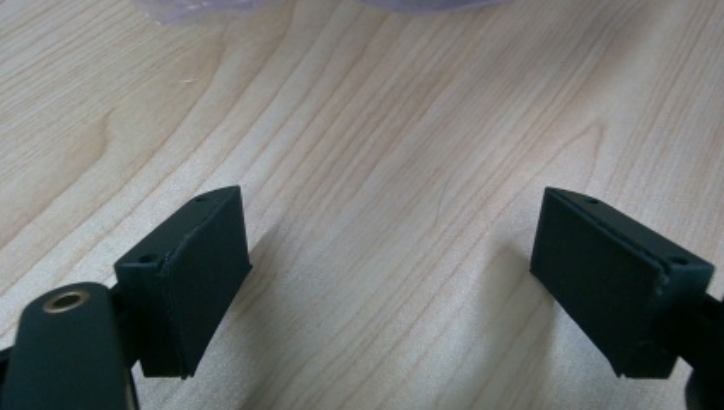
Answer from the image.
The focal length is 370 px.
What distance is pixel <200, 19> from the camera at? 14.5 centimetres
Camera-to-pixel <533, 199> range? 11.1 centimetres
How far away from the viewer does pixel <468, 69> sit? 13.4 centimetres
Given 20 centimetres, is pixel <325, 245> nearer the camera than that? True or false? True
